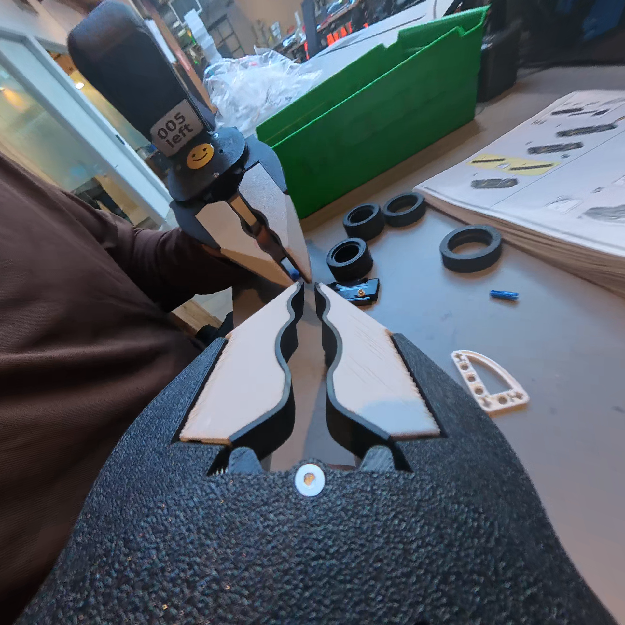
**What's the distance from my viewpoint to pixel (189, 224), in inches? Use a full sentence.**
The camera sees pixel (189, 224) at a depth of 7.7 in.

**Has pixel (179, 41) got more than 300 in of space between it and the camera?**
No.

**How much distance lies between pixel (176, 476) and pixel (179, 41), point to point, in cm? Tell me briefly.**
Straight-line distance, pixel (176, 476) to pixel (179, 41): 669.8 cm.

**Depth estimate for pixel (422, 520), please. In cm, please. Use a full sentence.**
Pixel (422, 520) appears at a camera distance of 4.6 cm.

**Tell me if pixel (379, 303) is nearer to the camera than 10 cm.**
No.

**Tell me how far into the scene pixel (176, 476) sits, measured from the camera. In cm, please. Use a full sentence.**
Pixel (176, 476) has a depth from the camera of 5.6 cm.

